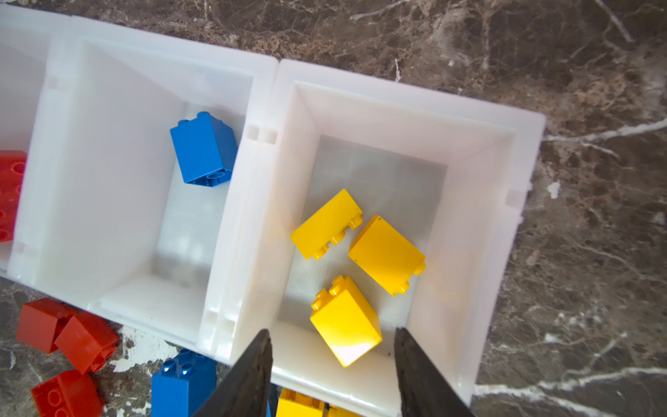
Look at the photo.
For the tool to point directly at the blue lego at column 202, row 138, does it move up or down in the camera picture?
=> Up
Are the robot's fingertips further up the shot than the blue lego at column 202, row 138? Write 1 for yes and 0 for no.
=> 0
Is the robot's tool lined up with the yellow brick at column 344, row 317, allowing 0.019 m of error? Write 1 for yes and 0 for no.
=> 0
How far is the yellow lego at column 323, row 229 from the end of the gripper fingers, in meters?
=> Around 0.071 m
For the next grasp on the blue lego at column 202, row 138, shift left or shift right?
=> Left
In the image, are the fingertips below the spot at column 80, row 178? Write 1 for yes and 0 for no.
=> 1
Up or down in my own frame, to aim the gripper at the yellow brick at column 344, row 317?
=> Down
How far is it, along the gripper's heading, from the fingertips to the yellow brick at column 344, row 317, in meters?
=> Around 0.045 m
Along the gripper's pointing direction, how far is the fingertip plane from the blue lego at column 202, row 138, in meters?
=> Around 0.107 m
